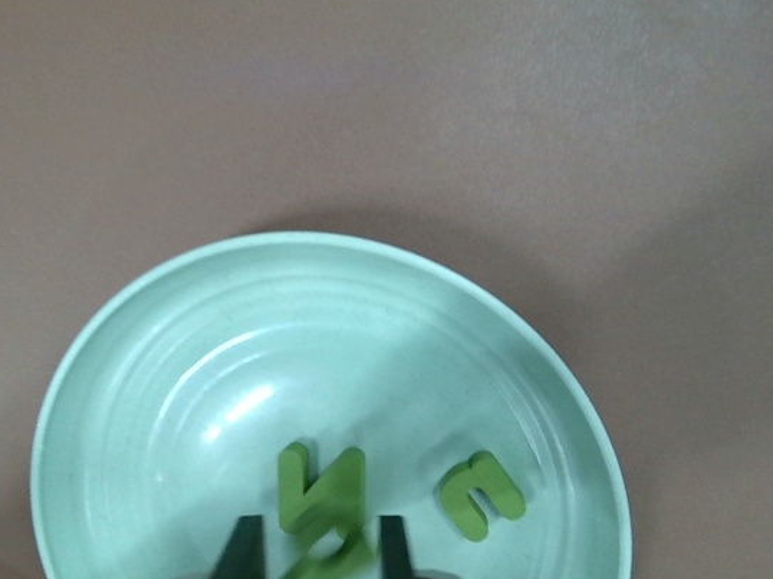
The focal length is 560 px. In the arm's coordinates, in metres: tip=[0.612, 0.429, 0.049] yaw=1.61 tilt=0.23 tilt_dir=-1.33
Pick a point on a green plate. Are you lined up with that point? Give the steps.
Green plate: at (183, 367)
Spot straight below the gripper: (341, 504)
Offset right in the picture ≈ -0.058 m
Offset up in the picture ≈ 0.044 m
Picture right, in the arm's axes = (cos(yaw), sin(yaw)) = (cos(1.61), sin(1.61)) = (-0.039, 0.999)
Picture up, in the arm's axes = (-sin(yaw), cos(yaw)) = (-0.999, -0.039)
Move = offset right × picture right + offset up × picture up = -0.058 × (-0.039, 0.999) + 0.044 × (-0.999, -0.039) = (-0.042, -0.060) m
New position = tip + move = (0.612, 0.429) + (-0.042, -0.060) = (0.570, 0.369) m
Length of the move = √((-0.042)² + (-0.060)²) = 0.073 m
Lined up (within 0.02 m)? 0.073 ≥ 0.02, so no
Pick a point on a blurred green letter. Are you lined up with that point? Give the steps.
Blurred green letter: at (321, 569)
Spot straight below the gripper: (341, 504)
Offset right in the picture ≈ -0.007 m
Offset up in the picture ≈ -0.026 m
Picture right, in the arm's axes = (cos(yaw), sin(yaw)) = (cos(1.61), sin(1.61)) = (-0.039, 0.999)
Picture up, in the arm's axes = (-sin(yaw), cos(yaw)) = (-0.999, -0.039)
Move = offset right × picture right + offset up × picture up = -0.007 × (-0.039, 0.999) + (-0.026) × (-0.999, -0.039) = (0.026, -0.006) m
New position = tip + move = (0.612, 0.429) + (0.026, -0.006) = (0.638, 0.423) m
Length of the move = √(0.026² + (-0.006)²) = 0.027 m
Lined up (within 0.02 m)? 0.027 ≥ 0.02, so no
